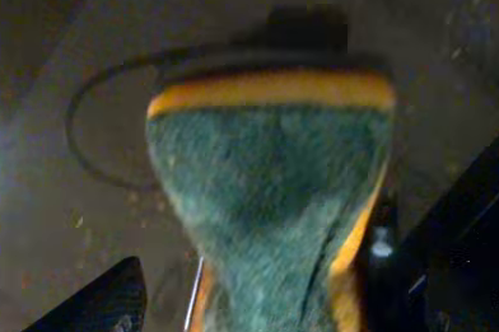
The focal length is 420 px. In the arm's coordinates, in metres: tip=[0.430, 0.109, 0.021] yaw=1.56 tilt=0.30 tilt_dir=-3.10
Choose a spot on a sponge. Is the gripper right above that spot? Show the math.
Sponge: pixel (266, 207)
Going straight down, the gripper lands at: (283, 278)
Gap right in the picture ≈ -0.003 m
Gap up in the picture ≈ 0.019 m
Picture right, in the arm's axes = (cos(yaw), sin(yaw)) = (cos(1.56), sin(1.56)) = (0.011, 1.000)
Picture up, in the arm's axes = (-sin(yaw), cos(yaw)) = (-1.000, 0.011)
Move = gap right × picture right + gap up × picture up = -0.003 × (0.011, 1.000) + 0.019 × (-1.000, 0.011) = (-0.019, -0.003) m
Target = tip + move = (0.430, 0.109) + (-0.019, -0.003) = (0.411, 0.106) m
Length of the move = √((-0.019)² + (-0.003)²) = 0.019 m
Lined up (within 0.02 m)? 0.019 < 0.02, so yes
